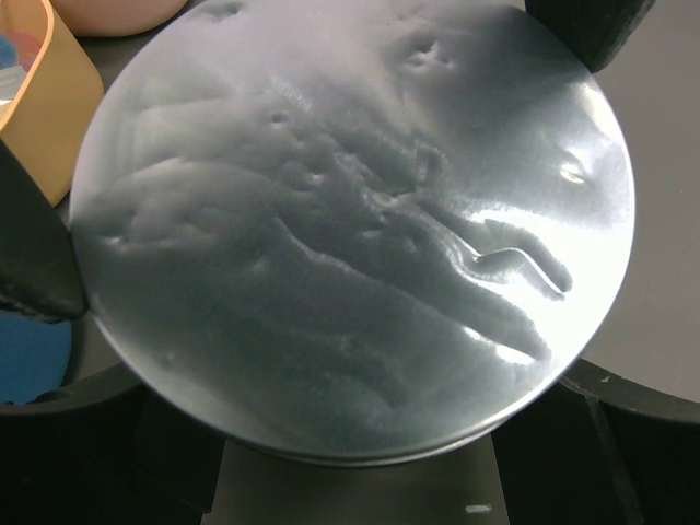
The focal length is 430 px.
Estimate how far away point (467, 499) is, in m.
0.13
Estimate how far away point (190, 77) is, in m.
0.07
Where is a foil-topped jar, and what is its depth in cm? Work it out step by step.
Position in the image: (350, 240)
Edges: (71, 232), (632, 232)
Apparent size = 632 - 71 = 561 px
True size ≈ 8.2 cm
Distance = focal length × true size / apparent size = 430 × 8.2 / 561 = 6.3 cm
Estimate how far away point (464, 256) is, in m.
0.06
